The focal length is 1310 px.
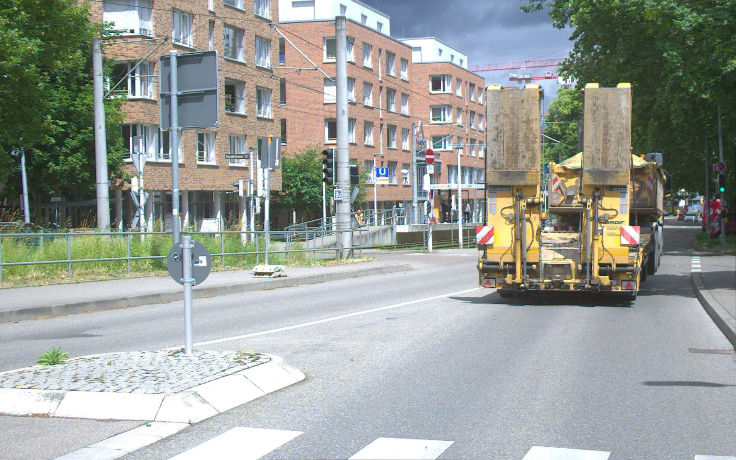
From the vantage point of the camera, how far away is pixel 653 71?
48.5 metres

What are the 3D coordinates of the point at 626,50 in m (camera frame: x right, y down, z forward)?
(9.64, -6.45, 48.59)

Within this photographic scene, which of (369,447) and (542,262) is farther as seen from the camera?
(542,262)

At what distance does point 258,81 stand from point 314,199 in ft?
33.4

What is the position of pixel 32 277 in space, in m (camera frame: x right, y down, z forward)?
(-6.01, 0.94, 23.68)

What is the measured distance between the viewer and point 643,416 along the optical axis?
999cm

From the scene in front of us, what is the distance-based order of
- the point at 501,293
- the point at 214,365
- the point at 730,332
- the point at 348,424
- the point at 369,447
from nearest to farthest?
1. the point at 369,447
2. the point at 348,424
3. the point at 214,365
4. the point at 730,332
5. the point at 501,293

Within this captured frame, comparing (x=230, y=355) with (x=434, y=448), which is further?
(x=230, y=355)

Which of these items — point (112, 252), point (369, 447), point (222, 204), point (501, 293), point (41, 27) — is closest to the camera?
point (369, 447)

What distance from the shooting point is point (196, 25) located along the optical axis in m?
63.0

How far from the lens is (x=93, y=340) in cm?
1529

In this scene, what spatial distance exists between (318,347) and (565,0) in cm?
3780

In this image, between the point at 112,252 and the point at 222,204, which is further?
the point at 222,204

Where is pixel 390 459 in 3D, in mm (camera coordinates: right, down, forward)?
(155, 1452, 8183)

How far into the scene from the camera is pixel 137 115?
190ft

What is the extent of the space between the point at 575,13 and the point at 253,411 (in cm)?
4351

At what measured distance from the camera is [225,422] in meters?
9.28

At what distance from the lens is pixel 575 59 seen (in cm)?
4863

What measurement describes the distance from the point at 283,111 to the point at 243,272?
155 feet

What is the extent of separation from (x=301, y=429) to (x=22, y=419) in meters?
2.01

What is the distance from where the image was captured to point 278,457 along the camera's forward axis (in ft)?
26.6

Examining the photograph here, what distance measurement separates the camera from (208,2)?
63867 millimetres

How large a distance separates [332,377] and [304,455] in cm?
378
